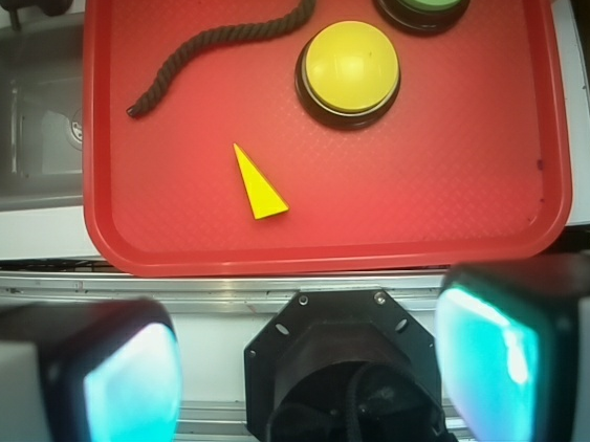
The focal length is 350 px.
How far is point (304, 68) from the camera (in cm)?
28.3
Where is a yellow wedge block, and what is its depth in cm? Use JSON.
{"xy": [259, 186], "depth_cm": 29.6}
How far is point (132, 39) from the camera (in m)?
0.310
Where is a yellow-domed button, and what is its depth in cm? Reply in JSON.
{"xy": [350, 70], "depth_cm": 27.7}
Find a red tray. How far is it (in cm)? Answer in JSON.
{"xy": [433, 211], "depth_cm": 30.8}
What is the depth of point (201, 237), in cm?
30.2
